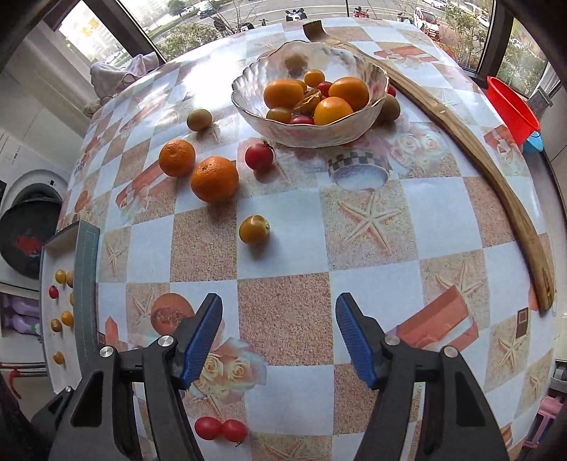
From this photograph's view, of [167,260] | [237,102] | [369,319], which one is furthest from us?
[167,260]

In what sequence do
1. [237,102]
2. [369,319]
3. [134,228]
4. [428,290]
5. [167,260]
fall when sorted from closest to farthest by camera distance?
[369,319] < [428,290] < [237,102] < [167,260] < [134,228]

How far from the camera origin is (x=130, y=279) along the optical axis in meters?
0.183

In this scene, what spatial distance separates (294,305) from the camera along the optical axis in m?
0.142

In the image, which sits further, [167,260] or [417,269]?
[167,260]

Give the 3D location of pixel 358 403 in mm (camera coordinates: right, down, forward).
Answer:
(56, 112, 113)

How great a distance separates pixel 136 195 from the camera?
210 mm

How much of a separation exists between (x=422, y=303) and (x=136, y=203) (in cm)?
28.7

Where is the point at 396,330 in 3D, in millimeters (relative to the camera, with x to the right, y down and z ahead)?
(79, 59, 121)

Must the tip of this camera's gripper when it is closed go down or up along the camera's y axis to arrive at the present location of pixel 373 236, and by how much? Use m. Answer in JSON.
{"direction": "up", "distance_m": 0.040}

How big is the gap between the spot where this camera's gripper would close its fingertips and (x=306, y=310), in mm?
22

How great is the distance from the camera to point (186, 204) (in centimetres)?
18.5

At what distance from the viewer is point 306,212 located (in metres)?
0.156

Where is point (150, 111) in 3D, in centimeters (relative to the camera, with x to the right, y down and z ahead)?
(-20.4, -20.9, 25.8)

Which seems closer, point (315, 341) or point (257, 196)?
point (315, 341)

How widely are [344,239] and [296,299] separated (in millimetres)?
52

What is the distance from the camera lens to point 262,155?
0.158 metres

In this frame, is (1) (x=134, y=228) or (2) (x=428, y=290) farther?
(1) (x=134, y=228)

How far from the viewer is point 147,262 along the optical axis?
0.181 meters

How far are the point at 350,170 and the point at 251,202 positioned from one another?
8.2cm

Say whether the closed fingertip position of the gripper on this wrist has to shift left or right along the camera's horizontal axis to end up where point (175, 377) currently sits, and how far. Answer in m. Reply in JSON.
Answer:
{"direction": "left", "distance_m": 0.037}

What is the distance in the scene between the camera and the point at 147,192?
205 millimetres

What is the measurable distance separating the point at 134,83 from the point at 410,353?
0.609 meters

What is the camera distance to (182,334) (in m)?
0.077

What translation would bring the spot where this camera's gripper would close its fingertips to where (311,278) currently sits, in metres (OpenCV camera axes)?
(0.021, -0.012, 0.015)

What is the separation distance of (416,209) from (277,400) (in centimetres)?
17.3
